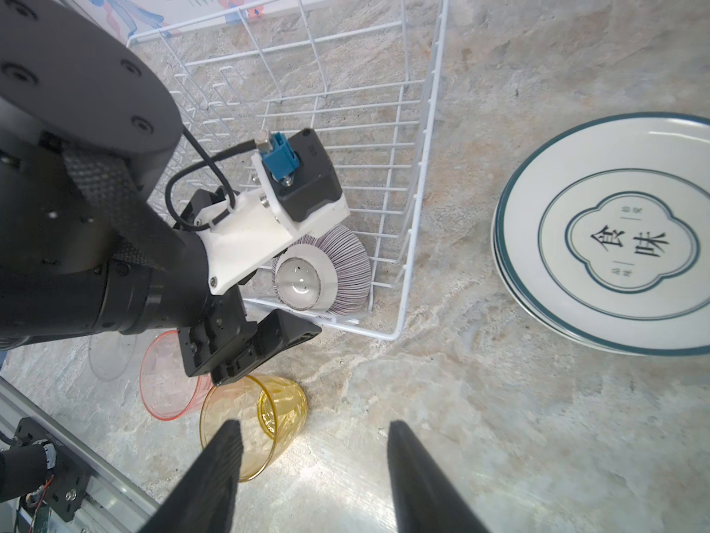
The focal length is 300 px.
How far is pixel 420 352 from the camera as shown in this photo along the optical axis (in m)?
0.317

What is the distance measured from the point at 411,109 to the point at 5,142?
0.387 meters

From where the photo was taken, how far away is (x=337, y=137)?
402 mm

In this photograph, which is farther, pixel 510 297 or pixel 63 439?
pixel 63 439

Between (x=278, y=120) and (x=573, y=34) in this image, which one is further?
(x=278, y=120)

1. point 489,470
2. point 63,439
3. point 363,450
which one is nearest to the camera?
point 489,470

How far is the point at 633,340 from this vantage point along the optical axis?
0.248 m

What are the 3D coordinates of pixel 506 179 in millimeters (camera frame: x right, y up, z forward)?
(153, 85, 335)

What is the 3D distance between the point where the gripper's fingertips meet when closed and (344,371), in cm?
24.5

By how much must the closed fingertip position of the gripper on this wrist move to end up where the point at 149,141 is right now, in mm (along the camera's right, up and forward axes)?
(-51, 88, -6)

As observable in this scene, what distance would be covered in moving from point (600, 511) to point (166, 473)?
45.0 centimetres

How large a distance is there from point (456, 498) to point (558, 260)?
10.38 inches

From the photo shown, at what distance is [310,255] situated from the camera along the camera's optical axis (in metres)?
0.284

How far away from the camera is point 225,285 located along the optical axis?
0.161 m

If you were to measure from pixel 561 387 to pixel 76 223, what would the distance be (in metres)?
0.347

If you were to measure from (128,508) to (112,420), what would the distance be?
113mm

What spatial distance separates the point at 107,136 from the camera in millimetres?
76

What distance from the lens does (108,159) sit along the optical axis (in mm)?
76

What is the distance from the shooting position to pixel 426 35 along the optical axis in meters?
0.399

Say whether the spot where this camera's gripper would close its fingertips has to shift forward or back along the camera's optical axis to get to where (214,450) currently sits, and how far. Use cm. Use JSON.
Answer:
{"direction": "back", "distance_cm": 1.9}

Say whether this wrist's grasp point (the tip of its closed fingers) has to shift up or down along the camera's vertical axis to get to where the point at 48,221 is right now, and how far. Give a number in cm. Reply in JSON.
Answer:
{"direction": "up", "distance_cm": 6.3}

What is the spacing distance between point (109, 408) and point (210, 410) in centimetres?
27.6

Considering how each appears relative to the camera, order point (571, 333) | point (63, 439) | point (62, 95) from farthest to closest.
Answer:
point (63, 439) → point (571, 333) → point (62, 95)

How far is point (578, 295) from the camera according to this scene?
0.882ft

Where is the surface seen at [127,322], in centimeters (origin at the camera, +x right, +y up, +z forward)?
(-11.6, -2.7, 13.7)

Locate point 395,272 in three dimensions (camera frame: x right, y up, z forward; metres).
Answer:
(0.042, -0.006, 0.342)

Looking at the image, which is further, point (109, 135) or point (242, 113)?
point (242, 113)
